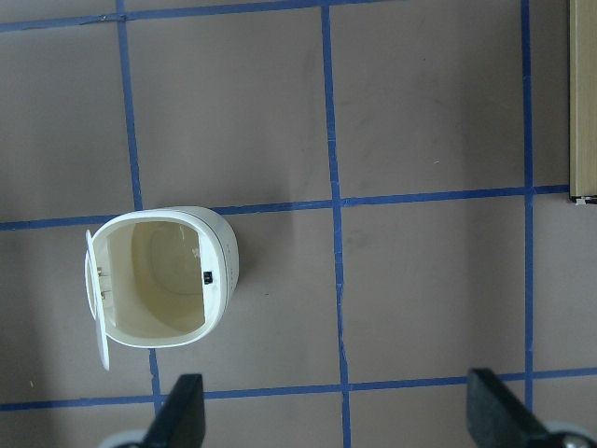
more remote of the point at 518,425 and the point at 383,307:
the point at 383,307
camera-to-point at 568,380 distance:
21.7 in
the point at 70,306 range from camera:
21.4 in
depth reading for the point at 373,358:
21.7 in
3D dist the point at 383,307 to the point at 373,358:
2.7 in
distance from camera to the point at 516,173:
20.5 in
